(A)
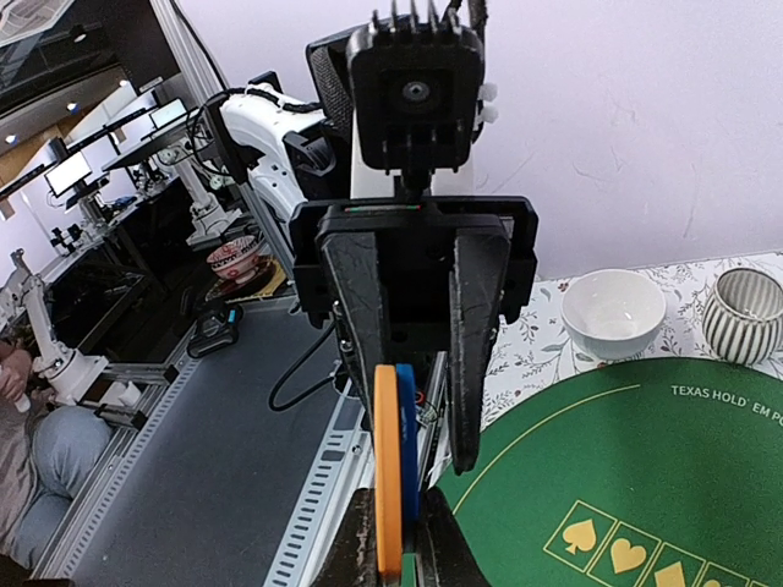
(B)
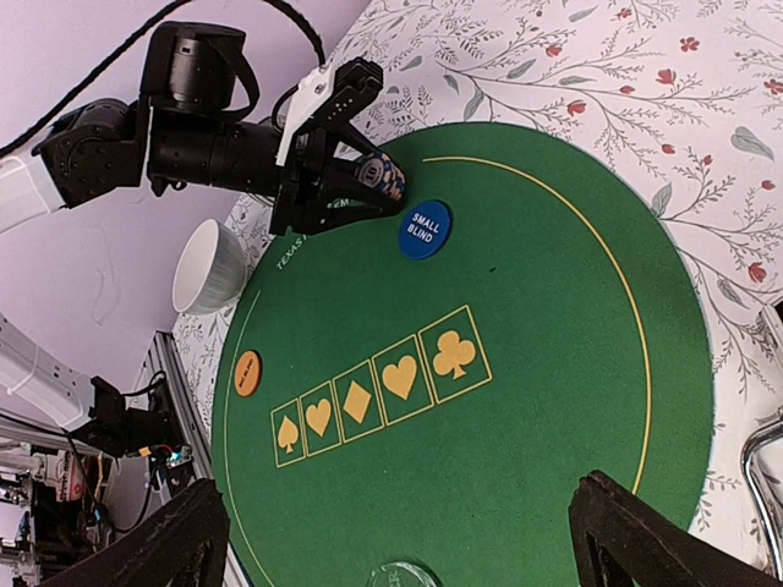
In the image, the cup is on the left.
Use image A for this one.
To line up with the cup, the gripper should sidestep right.
